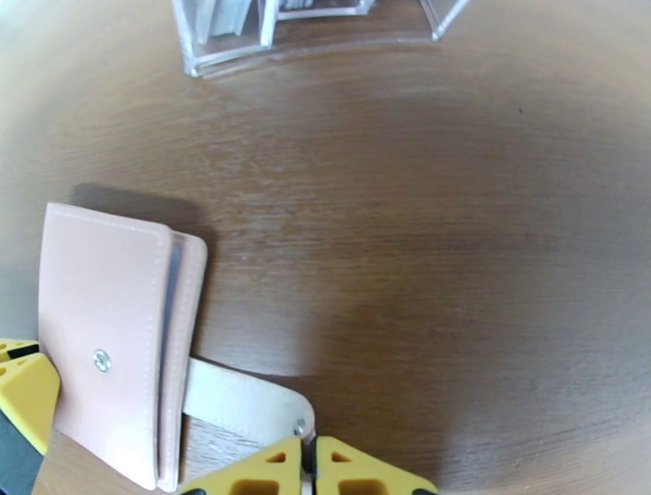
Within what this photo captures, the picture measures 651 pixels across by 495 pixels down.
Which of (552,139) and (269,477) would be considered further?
(552,139)

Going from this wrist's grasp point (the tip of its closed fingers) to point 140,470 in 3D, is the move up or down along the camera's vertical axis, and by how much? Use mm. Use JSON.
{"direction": "down", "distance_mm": 33}

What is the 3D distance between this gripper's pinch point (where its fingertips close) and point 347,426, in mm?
16

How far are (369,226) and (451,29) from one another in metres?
0.084

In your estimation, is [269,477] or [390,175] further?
[390,175]

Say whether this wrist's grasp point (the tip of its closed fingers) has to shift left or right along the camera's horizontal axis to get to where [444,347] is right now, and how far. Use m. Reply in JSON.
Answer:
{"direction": "right", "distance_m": 0.036}

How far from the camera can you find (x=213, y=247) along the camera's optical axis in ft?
0.358

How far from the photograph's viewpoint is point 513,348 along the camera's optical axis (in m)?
0.095

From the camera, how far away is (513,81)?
92 millimetres

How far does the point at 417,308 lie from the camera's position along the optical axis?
10.0 cm

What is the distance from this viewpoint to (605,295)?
3.50 inches

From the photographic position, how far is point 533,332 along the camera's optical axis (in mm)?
94

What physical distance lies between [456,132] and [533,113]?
0.033m

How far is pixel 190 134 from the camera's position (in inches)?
4.31

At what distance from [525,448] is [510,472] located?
0.45 inches

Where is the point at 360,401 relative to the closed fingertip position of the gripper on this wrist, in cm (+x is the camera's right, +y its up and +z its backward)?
(1.0, 0.7, -1.3)

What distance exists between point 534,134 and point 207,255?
0.118 m

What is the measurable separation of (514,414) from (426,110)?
0.347 ft

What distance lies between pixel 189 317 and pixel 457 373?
8.8 cm

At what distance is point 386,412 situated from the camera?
0.335ft

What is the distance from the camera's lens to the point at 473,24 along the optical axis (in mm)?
93

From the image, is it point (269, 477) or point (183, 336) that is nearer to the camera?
point (269, 477)

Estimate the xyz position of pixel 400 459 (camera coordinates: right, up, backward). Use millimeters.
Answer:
(27, -65, -102)

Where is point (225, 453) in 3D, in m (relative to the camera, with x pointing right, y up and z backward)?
(-0.035, -0.069, -0.111)

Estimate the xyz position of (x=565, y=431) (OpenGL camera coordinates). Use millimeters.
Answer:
(93, -61, -91)
